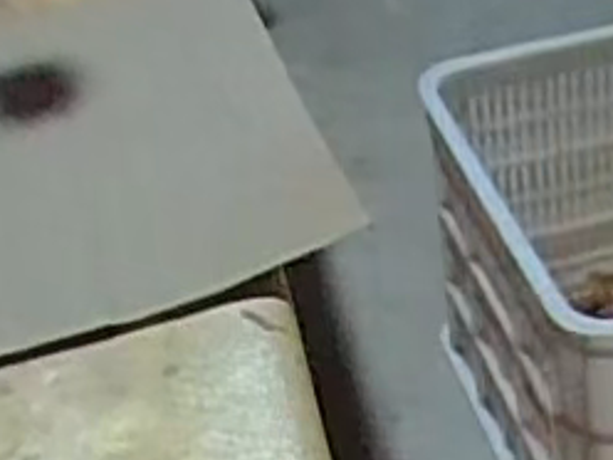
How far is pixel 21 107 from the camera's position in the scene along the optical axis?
521mm

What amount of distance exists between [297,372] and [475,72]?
96.2cm

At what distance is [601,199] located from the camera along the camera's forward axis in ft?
4.80

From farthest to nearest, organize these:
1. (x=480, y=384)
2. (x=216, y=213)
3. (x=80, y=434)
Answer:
(x=480, y=384)
(x=216, y=213)
(x=80, y=434)

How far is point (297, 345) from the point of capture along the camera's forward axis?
407 millimetres

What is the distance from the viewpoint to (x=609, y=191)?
57.55 inches

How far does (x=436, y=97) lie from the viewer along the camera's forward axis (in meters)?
1.28

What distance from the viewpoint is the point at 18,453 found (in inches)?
15.01

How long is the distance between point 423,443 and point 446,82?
0.35m

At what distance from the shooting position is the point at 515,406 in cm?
124.1

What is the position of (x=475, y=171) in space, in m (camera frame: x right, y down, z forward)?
(0.136, -0.047, 1.127)

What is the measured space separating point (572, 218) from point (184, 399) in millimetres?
1116

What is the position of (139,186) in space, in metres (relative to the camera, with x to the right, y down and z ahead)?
(-0.059, -0.015, 0.499)

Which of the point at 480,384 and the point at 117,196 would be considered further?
the point at 480,384

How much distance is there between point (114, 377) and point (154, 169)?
0.12m

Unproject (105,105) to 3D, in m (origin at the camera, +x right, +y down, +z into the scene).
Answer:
(-0.072, -0.045, 0.508)

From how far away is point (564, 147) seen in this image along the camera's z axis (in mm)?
1418

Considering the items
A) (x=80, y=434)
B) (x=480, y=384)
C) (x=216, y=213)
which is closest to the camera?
(x=80, y=434)

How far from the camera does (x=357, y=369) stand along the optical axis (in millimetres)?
1430

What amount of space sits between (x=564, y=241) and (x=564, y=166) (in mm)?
92

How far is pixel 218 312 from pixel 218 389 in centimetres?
3.0

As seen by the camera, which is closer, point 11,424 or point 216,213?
point 11,424
